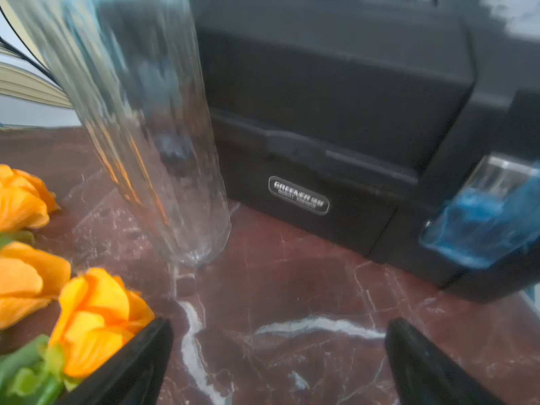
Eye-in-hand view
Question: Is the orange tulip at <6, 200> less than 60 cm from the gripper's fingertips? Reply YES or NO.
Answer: YES

